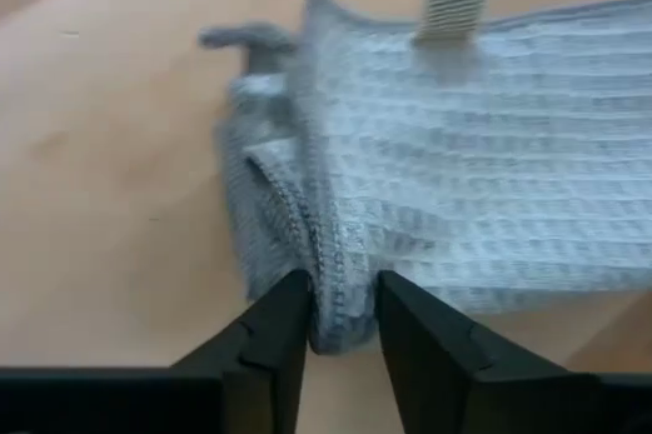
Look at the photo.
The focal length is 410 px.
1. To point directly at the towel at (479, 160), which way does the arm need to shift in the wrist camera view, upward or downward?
up
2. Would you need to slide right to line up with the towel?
yes
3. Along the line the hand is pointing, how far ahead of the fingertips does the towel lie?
about 45 millimeters
